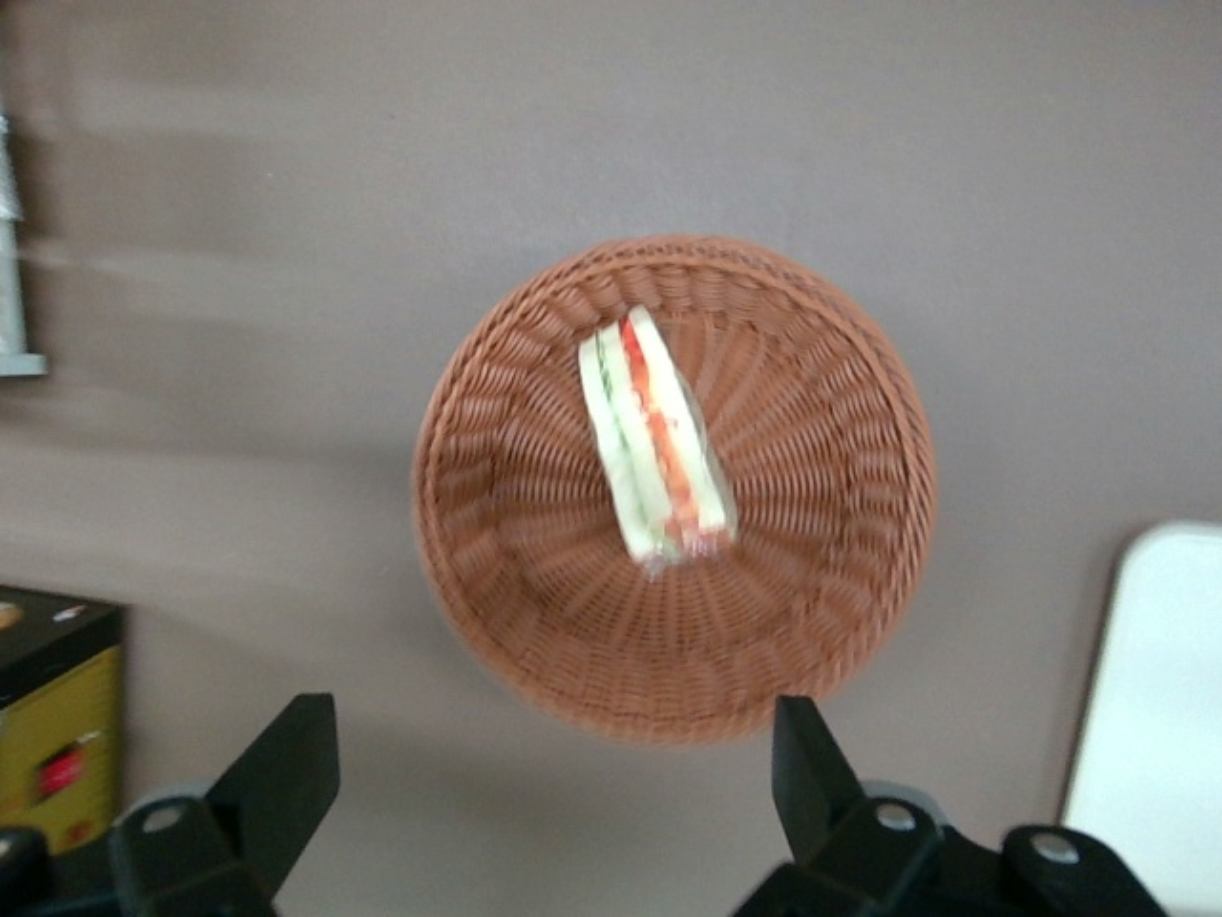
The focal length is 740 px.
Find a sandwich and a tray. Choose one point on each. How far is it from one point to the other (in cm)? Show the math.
Sandwich: pixel (655, 444), depth ≈ 36.8 cm
Tray: pixel (1165, 709), depth ≈ 48.7 cm
Difference across the image ≈ 38.4 cm
Depth difference = 48.7 - 36.8 = 11.9 cm
Straight-line distance = sqrt(difference across the image^2 + depth difference^2) = sqrt(38.4^2 + 11.9^2) = 40.2 cm
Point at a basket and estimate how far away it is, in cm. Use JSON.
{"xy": [516, 574], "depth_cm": 46.7}
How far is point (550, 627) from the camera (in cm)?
46.8
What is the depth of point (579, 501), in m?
0.46
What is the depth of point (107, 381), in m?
0.47
